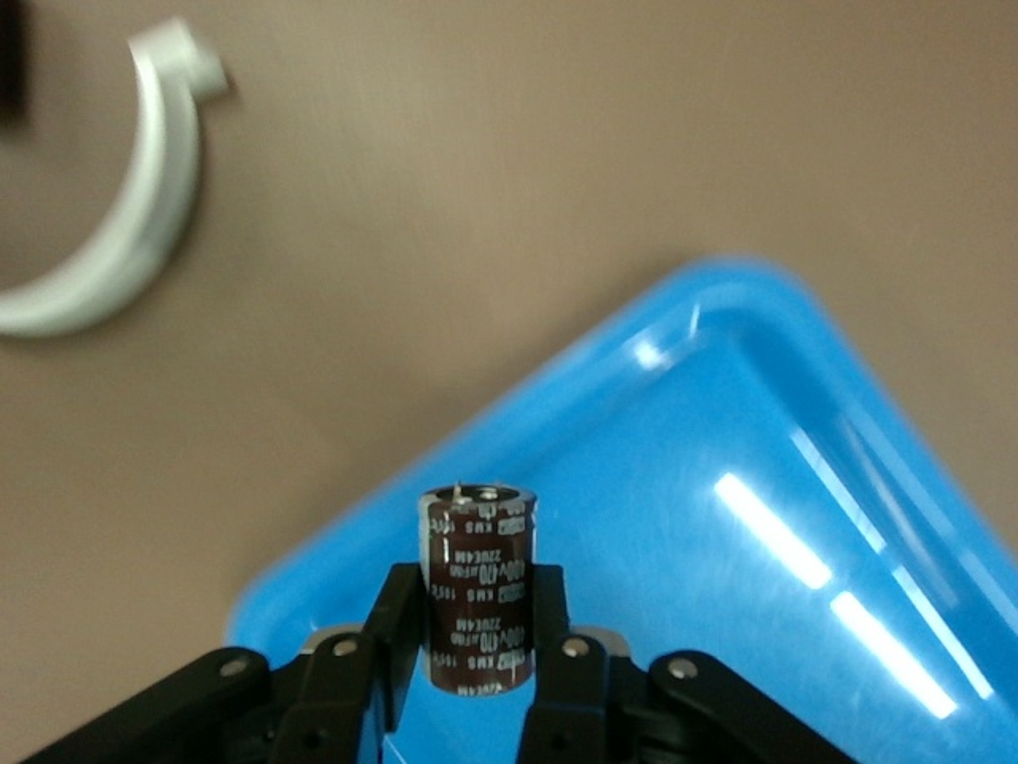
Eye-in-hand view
Operator: Planning a pinch grasp: is the dark brown capacitor @ x=474, y=586 narrower than the 0.059 m finger gap? Return a boolean.
Robot: True
Operator: Can you estimate how long the dark brown capacitor @ x=474, y=586 is?
Robot: 0.049 m
Operator: Can you tell how far the tray @ x=762, y=478 is from the camera?
Robot: 0.243 m
